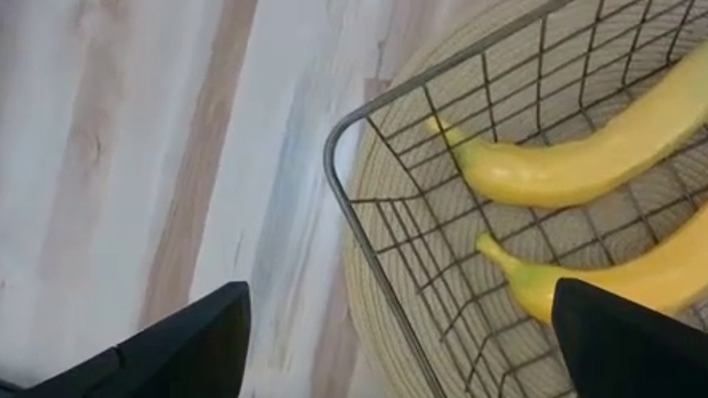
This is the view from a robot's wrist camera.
(1) Depth comparison between the point at [26, 51] and the point at [603, 56]: which is farther?
1) the point at [603, 56] 2) the point at [26, 51]
Solution: 2) the point at [26, 51]
(2) Straight-line distance, the point at [534, 354] to the point at [689, 310]?
1) 3.7 inches 2) 13.0 inches 3) 7.0 inches 4) 2.0 inches
Solution: 1) 3.7 inches
(3) What's the distance from my viewpoint to the point at [689, 310]?
1) 7.3 inches 2) 12.2 inches 3) 20.2 inches 4) 4.4 inches
Solution: 2) 12.2 inches
(4) distance the point at [603, 56] and the point at [26, 51]
1) 9.1 inches 2) 17.1 inches
Solution: 2) 17.1 inches
(5) Compare the depth of the point at [534, 354] and the point at [242, 42]. Which is farther?
1) the point at [534, 354] 2) the point at [242, 42]
Solution: 2) the point at [242, 42]
(6) Depth check: is the point at [646, 184] in front of the point at [55, 330] from the camera's point of view?
1) No 2) Yes
Solution: 2) Yes
(7) In the actual world, the point at [55, 330] is how far from the point at [242, 42]?
1) 10.5 inches 2) 18.6 inches
Solution: 1) 10.5 inches
